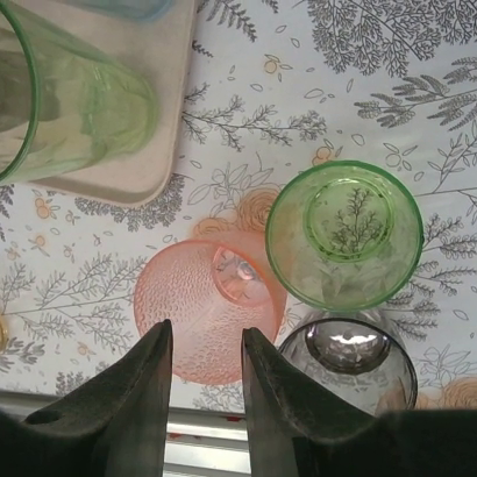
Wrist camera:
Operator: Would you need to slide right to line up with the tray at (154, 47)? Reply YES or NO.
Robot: NO
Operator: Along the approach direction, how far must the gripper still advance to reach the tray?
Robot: around 22.6 centimetres
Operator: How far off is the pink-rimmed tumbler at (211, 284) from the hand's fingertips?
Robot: around 9.3 centimetres
